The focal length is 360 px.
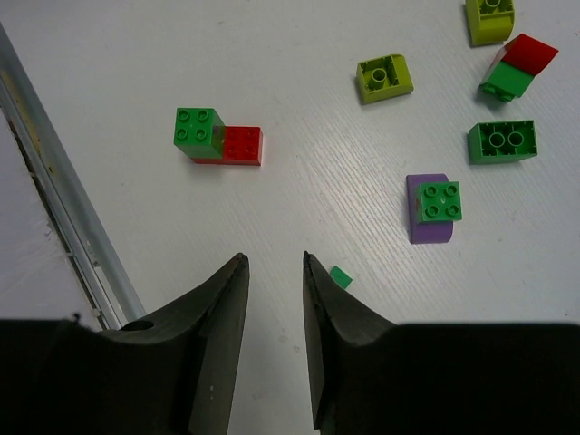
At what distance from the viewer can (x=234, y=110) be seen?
0.349m

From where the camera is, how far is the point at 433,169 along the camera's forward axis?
0.327 m

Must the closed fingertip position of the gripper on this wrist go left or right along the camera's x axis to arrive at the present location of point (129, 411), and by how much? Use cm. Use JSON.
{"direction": "left", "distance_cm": 1.7}

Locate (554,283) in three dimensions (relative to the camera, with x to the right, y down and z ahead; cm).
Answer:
(23.0, 5.3, 30.6)

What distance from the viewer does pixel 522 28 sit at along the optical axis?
337mm

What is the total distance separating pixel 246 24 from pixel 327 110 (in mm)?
125

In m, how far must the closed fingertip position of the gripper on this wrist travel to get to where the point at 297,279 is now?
0.178

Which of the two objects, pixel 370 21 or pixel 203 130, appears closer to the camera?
pixel 203 130

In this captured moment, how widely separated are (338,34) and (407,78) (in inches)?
3.38

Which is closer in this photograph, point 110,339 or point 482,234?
point 110,339

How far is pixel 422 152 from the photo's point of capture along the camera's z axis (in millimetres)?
329

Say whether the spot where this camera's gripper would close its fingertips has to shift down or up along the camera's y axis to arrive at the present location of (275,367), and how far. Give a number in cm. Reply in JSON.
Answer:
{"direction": "down", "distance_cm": 11.2}

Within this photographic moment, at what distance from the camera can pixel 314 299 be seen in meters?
0.098

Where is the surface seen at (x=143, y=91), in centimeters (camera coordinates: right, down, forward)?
(-14.9, -13.3, 35.9)

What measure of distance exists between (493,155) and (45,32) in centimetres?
47.0

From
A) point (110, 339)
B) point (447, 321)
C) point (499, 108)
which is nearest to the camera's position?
point (110, 339)

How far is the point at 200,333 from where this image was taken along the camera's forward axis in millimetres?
77

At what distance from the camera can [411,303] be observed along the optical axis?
0.313 metres

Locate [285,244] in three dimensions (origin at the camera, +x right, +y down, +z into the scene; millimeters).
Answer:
(-5, 20, 328)

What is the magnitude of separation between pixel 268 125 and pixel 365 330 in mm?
297

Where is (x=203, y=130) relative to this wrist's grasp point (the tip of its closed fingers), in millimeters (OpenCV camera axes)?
(-64, -91, 136)

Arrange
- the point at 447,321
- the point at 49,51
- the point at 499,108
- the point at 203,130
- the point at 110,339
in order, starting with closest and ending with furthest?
the point at 110,339 → the point at 203,130 → the point at 447,321 → the point at 499,108 → the point at 49,51

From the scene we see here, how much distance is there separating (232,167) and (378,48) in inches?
7.25

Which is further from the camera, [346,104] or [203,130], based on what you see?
[346,104]

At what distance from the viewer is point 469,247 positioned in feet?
1.034

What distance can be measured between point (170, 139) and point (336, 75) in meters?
0.175

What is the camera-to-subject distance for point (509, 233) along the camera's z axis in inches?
12.37
